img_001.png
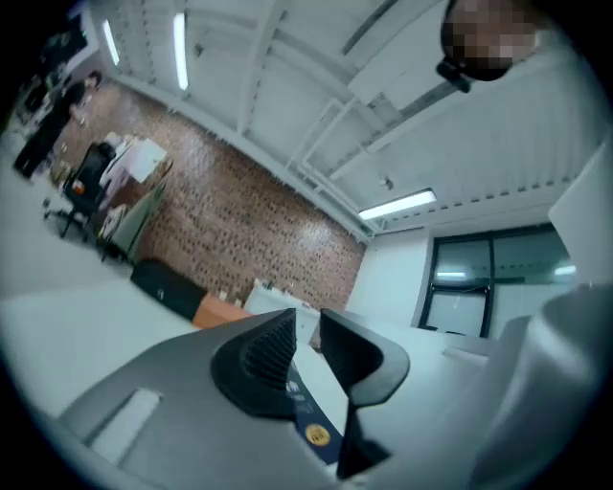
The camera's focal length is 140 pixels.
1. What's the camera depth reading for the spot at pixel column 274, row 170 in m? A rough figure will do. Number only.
2.3
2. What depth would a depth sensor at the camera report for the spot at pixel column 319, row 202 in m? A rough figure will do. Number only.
2.6
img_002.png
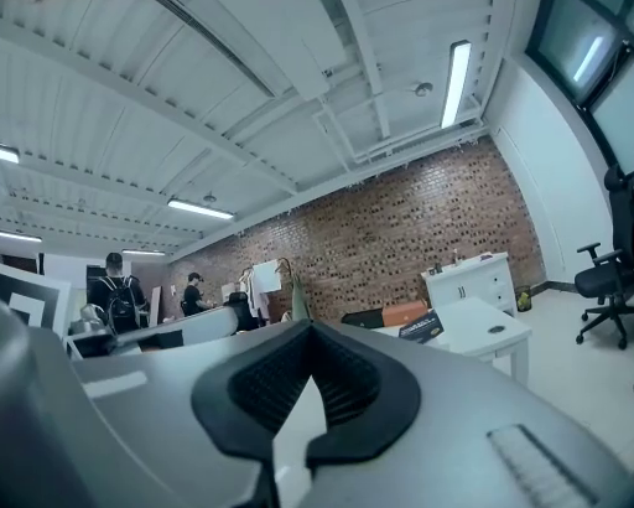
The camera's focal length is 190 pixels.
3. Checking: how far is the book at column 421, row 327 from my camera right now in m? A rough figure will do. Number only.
0.6
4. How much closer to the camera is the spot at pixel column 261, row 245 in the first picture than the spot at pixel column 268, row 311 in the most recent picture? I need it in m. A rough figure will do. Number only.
1.1
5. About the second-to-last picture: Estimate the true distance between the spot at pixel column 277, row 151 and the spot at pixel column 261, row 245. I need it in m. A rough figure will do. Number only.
1.7
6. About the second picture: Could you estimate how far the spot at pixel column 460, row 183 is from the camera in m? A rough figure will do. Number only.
2.2
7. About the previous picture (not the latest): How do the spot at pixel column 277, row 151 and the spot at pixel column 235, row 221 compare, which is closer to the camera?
spot at pixel column 235, row 221
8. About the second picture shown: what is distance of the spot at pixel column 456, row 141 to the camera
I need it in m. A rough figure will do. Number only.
2.1
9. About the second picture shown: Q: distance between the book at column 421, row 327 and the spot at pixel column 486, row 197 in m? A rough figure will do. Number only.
2.6
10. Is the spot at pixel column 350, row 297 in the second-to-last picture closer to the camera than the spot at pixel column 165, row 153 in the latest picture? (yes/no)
No
